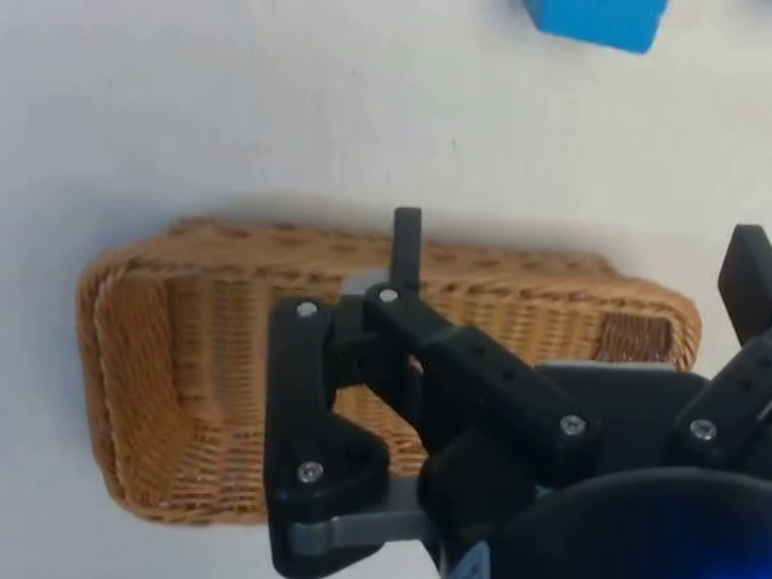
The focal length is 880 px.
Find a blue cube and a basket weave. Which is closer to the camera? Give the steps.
Blue cube: pixel (624, 25), depth ≈ 34.6 cm
Basket weave: pixel (176, 304), depth ≈ 45.6 cm
Comparison: 34.6 < 45.6
Closer: blue cube
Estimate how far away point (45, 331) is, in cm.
47.6
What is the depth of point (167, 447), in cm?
50.0
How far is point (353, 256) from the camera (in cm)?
41.8
